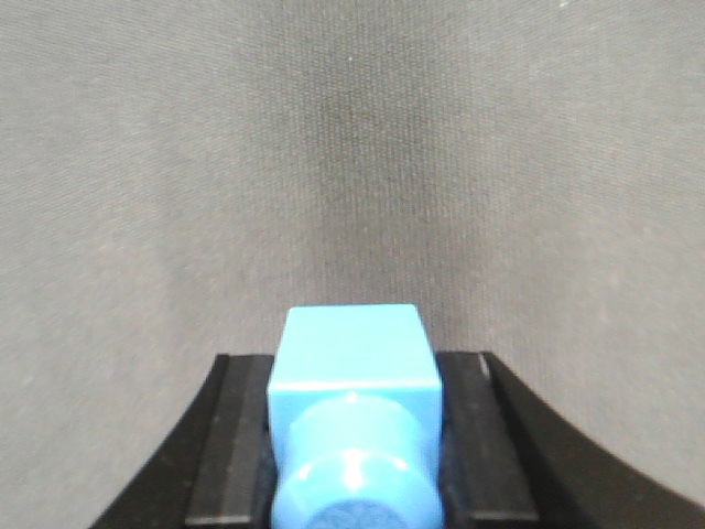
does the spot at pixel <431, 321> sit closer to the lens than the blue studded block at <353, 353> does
No.
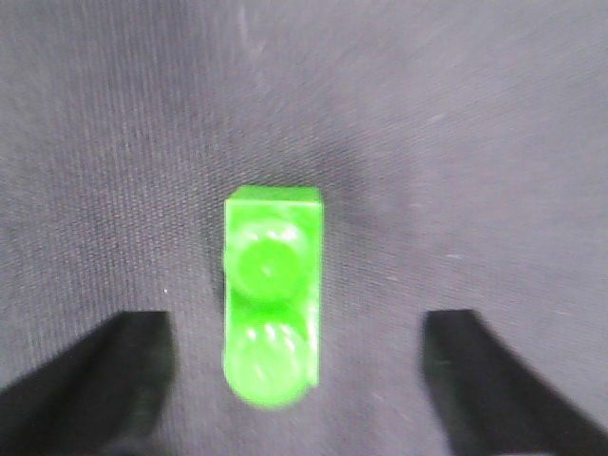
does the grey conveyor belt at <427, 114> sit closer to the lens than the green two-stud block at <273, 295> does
No.
